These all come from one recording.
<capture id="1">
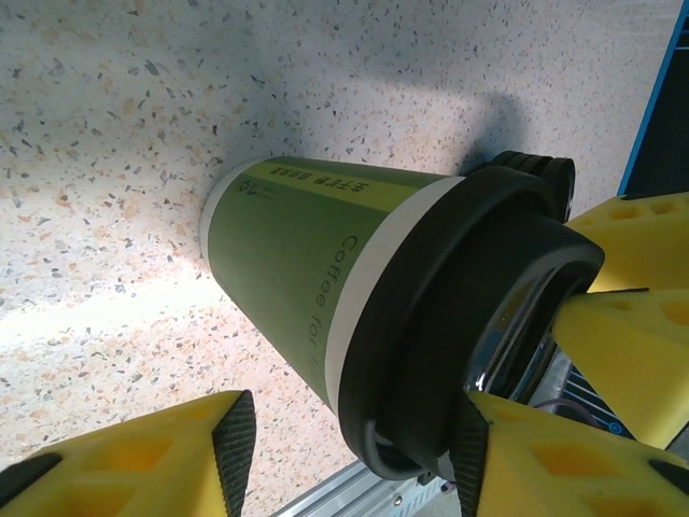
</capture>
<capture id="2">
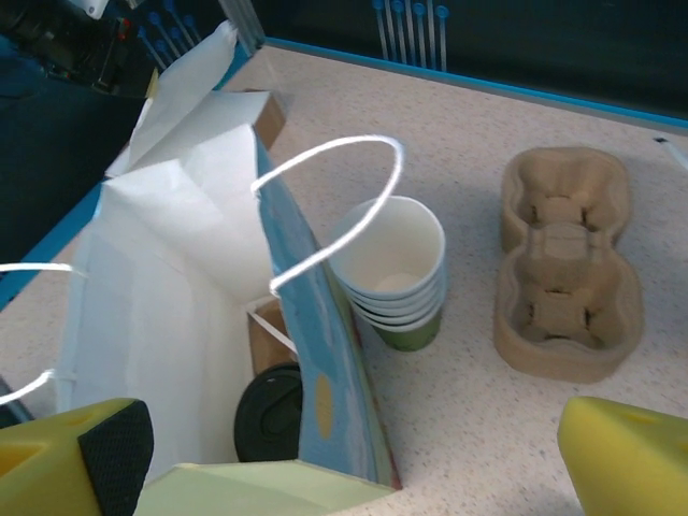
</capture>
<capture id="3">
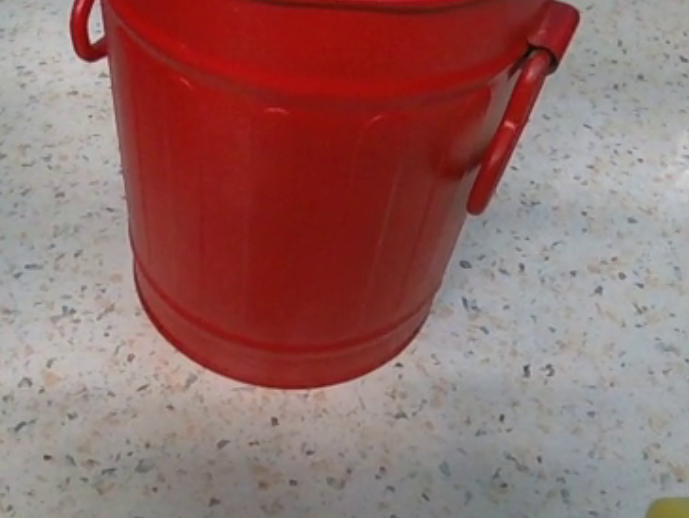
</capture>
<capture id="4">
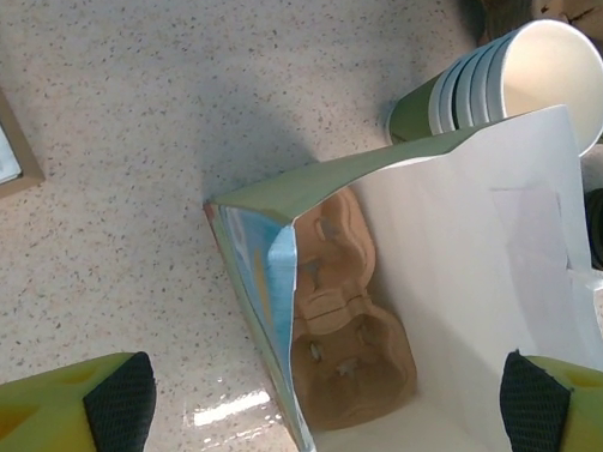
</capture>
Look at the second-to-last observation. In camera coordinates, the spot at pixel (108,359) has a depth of 19.5 cm.
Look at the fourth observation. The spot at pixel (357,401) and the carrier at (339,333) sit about 5.7 cm from each other.
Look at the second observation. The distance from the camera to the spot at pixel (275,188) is 26.7 cm.
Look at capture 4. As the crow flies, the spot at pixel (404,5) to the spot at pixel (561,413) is 43.3 cm.
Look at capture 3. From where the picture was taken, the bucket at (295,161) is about 13.6 cm away.
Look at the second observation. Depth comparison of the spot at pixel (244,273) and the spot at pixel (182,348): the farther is the spot at pixel (244,273).
